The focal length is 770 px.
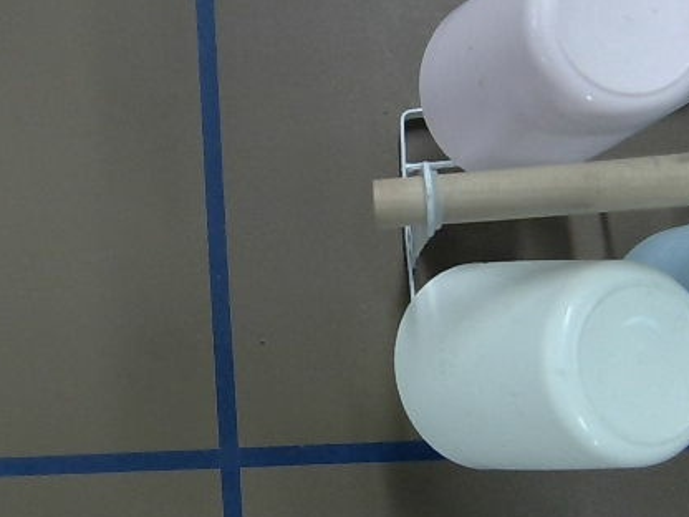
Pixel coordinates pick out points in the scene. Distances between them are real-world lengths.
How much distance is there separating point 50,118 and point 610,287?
0.304 metres

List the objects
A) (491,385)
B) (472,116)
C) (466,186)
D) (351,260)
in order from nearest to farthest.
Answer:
(466,186)
(491,385)
(472,116)
(351,260)

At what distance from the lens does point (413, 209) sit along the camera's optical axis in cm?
20.5

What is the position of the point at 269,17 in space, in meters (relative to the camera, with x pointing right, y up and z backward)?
(-0.039, 0.124, -0.391)

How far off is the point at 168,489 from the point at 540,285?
0.788ft

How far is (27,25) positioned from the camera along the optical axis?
15.79 inches

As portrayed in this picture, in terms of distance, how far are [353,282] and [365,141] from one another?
0.071m

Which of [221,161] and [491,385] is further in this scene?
[221,161]

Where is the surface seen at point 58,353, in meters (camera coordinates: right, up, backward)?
(-0.150, -0.050, -0.391)

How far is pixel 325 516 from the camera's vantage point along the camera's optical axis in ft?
1.236

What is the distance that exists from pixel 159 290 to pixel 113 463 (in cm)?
9.2

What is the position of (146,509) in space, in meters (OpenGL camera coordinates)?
(-0.101, -0.128, -0.383)

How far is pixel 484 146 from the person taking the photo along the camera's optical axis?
26.5cm

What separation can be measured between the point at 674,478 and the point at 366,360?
15.0 cm

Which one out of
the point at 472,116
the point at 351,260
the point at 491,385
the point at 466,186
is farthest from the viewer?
the point at 351,260

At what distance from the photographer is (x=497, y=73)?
24.0cm

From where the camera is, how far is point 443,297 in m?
0.272

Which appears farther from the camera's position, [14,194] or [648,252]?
[14,194]

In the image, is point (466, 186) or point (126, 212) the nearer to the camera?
point (466, 186)

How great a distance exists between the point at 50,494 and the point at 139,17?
0.255m

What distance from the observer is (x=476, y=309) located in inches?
9.70

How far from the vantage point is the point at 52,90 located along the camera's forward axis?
398 mm

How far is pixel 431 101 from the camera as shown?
28.7 centimetres
